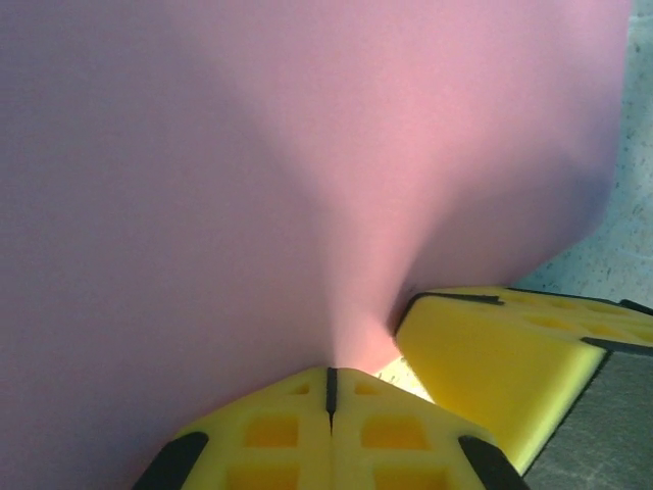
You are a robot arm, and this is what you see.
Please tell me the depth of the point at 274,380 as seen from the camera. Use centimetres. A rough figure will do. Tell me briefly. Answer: Somewhere near 8 centimetres.
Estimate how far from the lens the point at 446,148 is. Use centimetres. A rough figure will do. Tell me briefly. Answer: About 9 centimetres from the camera.
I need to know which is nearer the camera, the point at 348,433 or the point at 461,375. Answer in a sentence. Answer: I'd say the point at 348,433.
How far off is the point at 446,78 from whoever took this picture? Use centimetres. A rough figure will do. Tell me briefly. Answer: About 9 centimetres from the camera.
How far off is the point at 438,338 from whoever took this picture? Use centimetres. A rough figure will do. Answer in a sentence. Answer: It's roughly 9 centimetres from the lens.
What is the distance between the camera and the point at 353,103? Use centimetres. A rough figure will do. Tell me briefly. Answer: About 7 centimetres from the camera.
